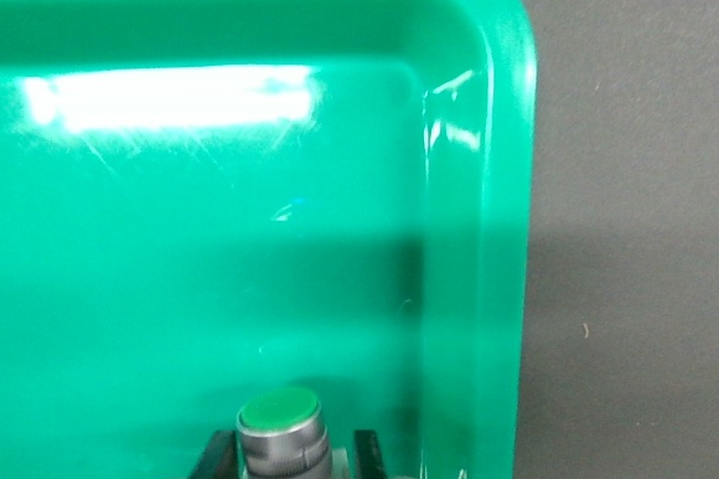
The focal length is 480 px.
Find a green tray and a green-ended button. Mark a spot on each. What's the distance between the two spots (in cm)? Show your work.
Green tray: pixel (202, 201), depth: about 16.1 cm
Green-ended button: pixel (282, 408), depth: about 14.3 cm
Offset in the image plane: about 7.1 cm
Depth offset = 16.1 - 14.3 = 1.8 cm
Straight-line distance = sqrt(offset in the image plane^2 + depth offset^2) = sqrt(7.1^2 + 1.8^2) = 7.3 cm
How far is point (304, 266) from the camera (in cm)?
16.7
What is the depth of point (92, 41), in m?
0.143
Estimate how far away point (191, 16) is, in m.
0.136
